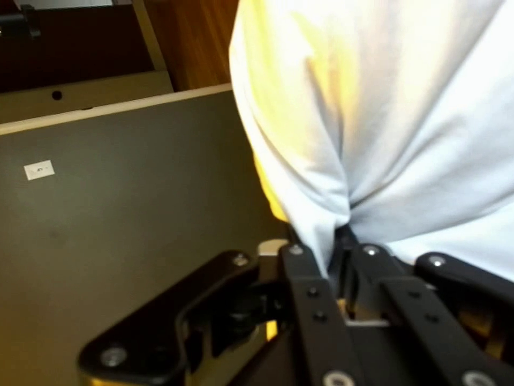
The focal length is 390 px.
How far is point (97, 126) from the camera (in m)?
2.096
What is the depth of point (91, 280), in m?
1.916
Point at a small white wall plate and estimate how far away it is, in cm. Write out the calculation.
Pixel: (38, 170)
Endpoints: (26, 173), (52, 167)
Apparent span = √((52 − 26)² + (173 − 167)²) = 27 px
True span ≈ 12.4 cm
Distance = focal length × true span ÷ apparent span = 390 × 12.4 ÷ 27 = 179.1 cm
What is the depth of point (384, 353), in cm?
8.6
